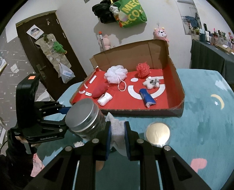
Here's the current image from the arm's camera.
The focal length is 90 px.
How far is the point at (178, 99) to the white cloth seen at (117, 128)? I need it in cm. Approximately 16.8 cm
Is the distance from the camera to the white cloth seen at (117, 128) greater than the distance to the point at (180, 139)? No
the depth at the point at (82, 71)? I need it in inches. Approximately 61.2 in
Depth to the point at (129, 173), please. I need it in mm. Approximately 137 mm
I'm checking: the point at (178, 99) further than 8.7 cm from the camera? Yes
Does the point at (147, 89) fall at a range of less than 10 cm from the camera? No
